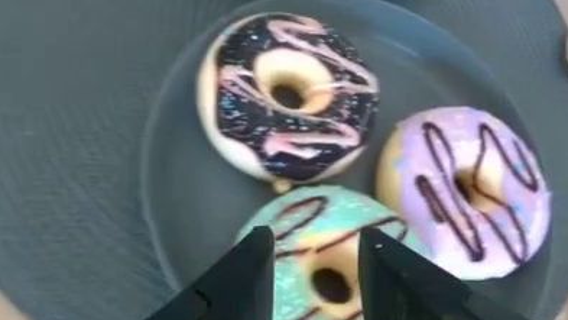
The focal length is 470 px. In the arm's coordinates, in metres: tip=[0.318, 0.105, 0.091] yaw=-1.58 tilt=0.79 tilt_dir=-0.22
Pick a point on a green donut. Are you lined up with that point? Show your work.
Green donut: at (323, 299)
Going straight down, the gripper lands at: (252, 315)
Error right in the image ≈ 0.020 m
Error up in the image ≈ 0.002 m
Image right, in the arm's axes = (cos(yaw), sin(yaw)) = (cos(-1.58), sin(-1.58)) = (-0.009, -1.000)
Image up, in the arm's axes = (-sin(yaw), cos(yaw)) = (1.000, -0.009)
Move = error right * image right + error up * image up = 0.020 * (-0.009, -1.000) + 0.002 * (1.000, -0.009) = (0.002, -0.020) m
Target = tip + move = (0.318, 0.105) + (0.002, -0.020) = (0.320, 0.085) m
Distance to move = sqrt(0.002^2 + (-0.020)^2) = 0.02010 m
Lined up (within 0.02 m)? 0.02010 >= 0.02, so no
